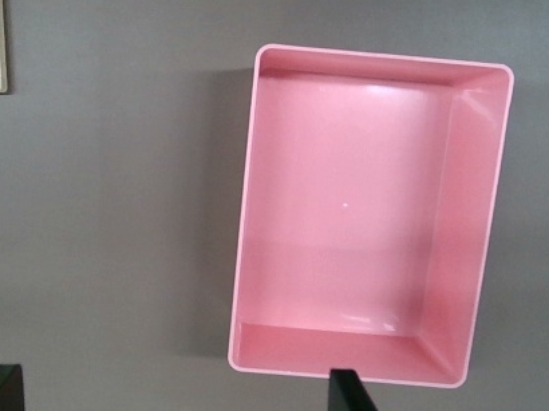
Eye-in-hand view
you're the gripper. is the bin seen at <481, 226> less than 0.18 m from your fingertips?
no
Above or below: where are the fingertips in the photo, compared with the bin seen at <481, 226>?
below
